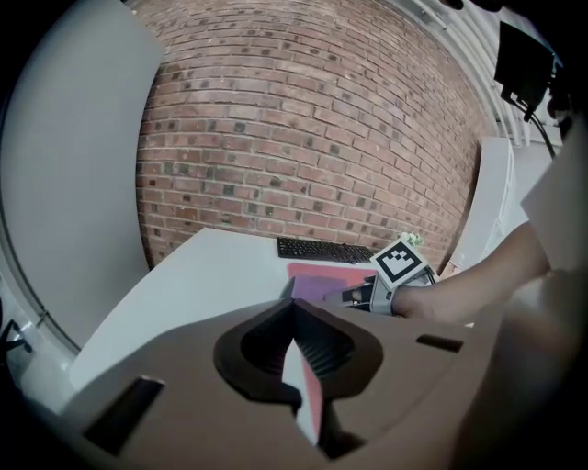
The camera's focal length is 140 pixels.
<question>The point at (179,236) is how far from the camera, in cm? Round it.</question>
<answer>53cm from the camera.</answer>
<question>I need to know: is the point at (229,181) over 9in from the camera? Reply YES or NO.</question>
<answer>YES</answer>
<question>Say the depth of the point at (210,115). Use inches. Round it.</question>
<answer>Close to 15in.</answer>
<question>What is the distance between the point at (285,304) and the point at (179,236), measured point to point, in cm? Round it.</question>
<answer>roughly 67cm</answer>
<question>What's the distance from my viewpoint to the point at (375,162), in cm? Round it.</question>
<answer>Close to 52cm.</answer>
